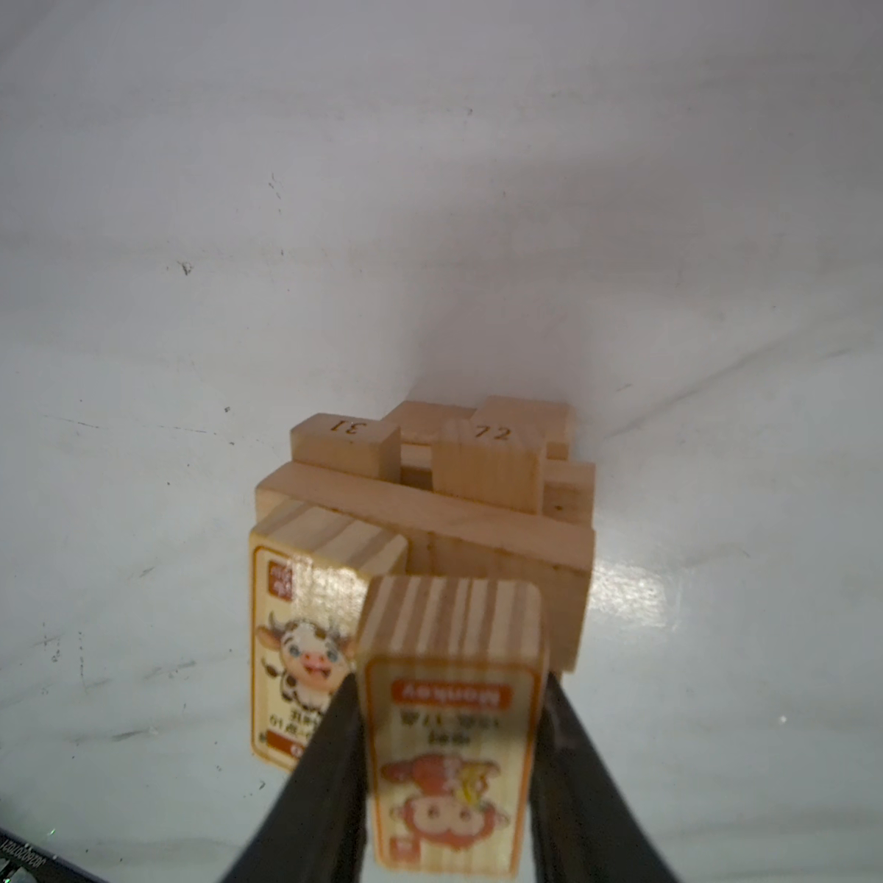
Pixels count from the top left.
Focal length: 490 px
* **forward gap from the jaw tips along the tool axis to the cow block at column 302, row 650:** 0.009m
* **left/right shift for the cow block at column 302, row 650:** left: 0.028m
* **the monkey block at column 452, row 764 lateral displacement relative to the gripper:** right: 0.002m
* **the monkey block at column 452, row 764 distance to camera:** 0.081m
